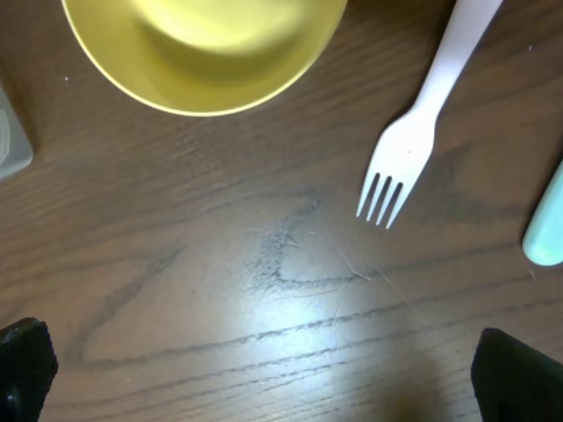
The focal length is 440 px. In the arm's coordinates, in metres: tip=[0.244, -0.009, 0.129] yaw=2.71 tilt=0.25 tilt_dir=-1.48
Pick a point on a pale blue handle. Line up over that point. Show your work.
Pale blue handle: pixel (554, 229)
Going straight down, the gripper lands at: (292, 209)
Error right in the image ≈ 0.126 m
Error up in the image ≈ -0.005 m
Image right, in the arm's axes = (cos(yaw), sin(yaw)) = (cos(2.71), sin(2.71)) = (-0.908, 0.418)
Image up, in the arm's axes = (-sin(yaw), cos(yaw)) = (-0.418, -0.908)
Move = error right × image right + error up × image up = 0.126 × (-0.908, 0.418) + (-0.005) × (-0.418, -0.908) = (-0.112, 0.057) m
Target = tip + move = (0.244, -0.009) + (-0.112, 0.057) = (0.132, 0.048) m
Distance to move = √((-0.112)² + 0.057²) = 0.126 m
Lined up to begin with (within 0.02 m)? 0.126 ≥ 0.02, so no
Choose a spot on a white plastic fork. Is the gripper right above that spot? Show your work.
White plastic fork: pixel (403, 148)
Going straight down, the gripper lands at: (292, 209)
Error right in the image ≈ 0.053 m
Error up in the image ≈ 0.033 m
Image right, in the arm's axes = (cos(yaw), sin(yaw)) = (cos(2.71), sin(2.71)) = (-0.908, 0.418)
Image up, in the arm's axes = (-sin(yaw), cos(yaw)) = (-0.418, -0.908)
Move = error right × image right + error up × image up = 0.053 × (-0.908, 0.418) + 0.033 × (-0.418, -0.908) = (-0.062, -0.008) m
Target = tip + move = (0.244, -0.009) + (-0.062, -0.008) = (0.182, -0.017) m
Distance to move = √((-0.062)² + (-0.008)²) = 0.063 m
Lined up (within 0.02 m)? 0.063 ≥ 0.02, so no
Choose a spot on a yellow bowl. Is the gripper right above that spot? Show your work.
Yellow bowl: pixel (204, 30)
Going straight down, the gripper lands at: (292, 209)
Error right in the image ≈ -0.045 m
Error up in the image ≈ 0.089 m
Image right, in the arm's axes = (cos(yaw), sin(yaw)) = (cos(2.71), sin(2.71)) = (-0.908, 0.418)
Image up, in the arm's axes = (-sin(yaw), cos(yaw)) = (-0.418, -0.908)
Move = error right × image right + error up × image up = -0.045 × (-0.908, 0.418) + 0.089 × (-0.418, -0.908) = (0.004, -0.100) m
Target = tip + move = (0.244, -0.009) + (0.004, -0.100) = (0.248, -0.109) m
Distance to move = √(0.004² + (-0.100)²) = 0.100 m
Lined up (within 0.02 m)? 0.100 ≥ 0.02, so no
